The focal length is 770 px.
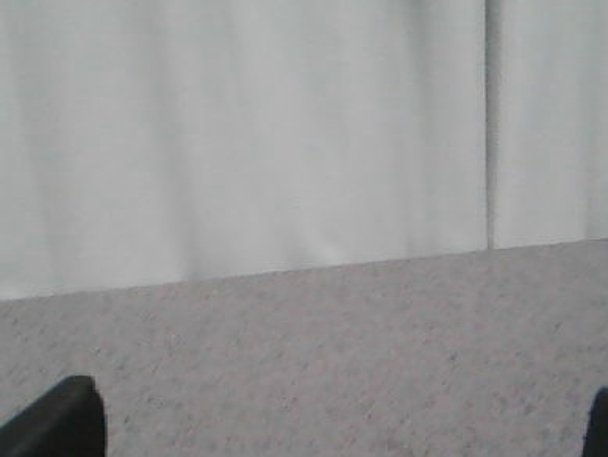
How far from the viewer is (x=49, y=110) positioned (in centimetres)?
54.2

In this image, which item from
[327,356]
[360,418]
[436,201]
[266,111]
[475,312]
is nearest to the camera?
[360,418]

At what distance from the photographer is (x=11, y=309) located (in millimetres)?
586

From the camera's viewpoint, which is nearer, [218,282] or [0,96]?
[0,96]

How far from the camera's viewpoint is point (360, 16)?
1.823ft

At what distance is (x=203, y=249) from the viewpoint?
2.061 ft

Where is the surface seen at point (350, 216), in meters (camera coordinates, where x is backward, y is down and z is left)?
(-0.621, -0.010, -0.038)

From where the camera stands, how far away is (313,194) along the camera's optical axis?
616mm

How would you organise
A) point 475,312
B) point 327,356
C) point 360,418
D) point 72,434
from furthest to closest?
1. point 475,312
2. point 327,356
3. point 360,418
4. point 72,434

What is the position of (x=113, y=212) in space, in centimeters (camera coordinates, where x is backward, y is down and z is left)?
(-58.6, -1.2, 14.2)

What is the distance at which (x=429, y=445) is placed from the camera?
0.424 metres

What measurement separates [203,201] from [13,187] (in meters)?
0.138

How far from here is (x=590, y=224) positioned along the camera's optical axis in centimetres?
67.2

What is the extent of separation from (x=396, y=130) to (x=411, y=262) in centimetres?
11.2

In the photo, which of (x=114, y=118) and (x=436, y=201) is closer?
(x=114, y=118)

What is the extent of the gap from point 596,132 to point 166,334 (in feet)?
1.279

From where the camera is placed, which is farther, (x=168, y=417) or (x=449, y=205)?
(x=449, y=205)

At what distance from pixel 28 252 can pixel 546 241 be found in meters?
0.420

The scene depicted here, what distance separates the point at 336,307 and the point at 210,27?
226 millimetres

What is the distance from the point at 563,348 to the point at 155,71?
1.130 ft

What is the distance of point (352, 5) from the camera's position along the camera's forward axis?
55.1 cm

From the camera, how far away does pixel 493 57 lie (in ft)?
1.958

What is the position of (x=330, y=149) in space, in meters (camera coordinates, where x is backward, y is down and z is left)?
(-0.600, -0.062, -0.021)
